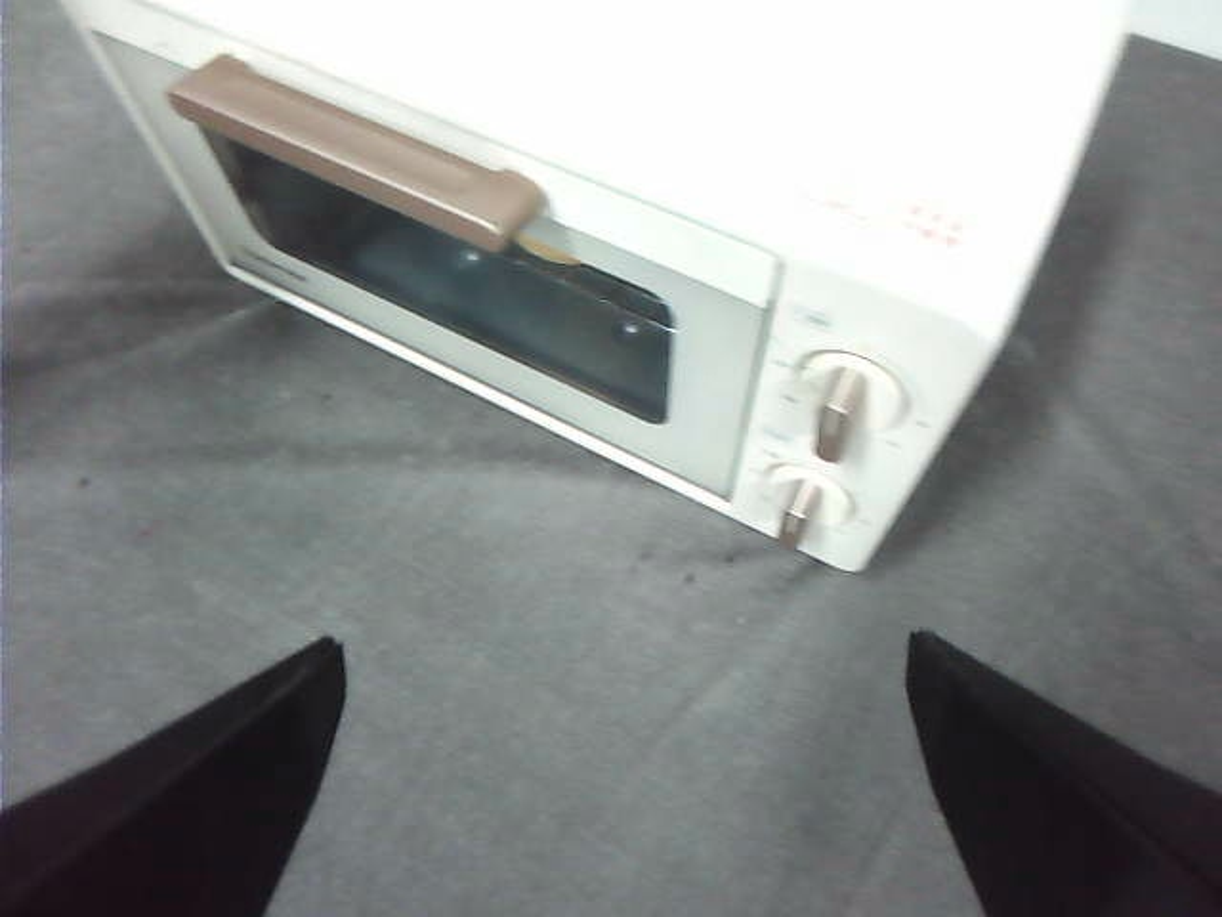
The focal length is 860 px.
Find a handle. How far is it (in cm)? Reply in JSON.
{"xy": [482, 205], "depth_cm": 27.1}
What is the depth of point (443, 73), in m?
0.277
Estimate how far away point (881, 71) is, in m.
0.279
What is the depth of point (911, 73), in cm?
27.8
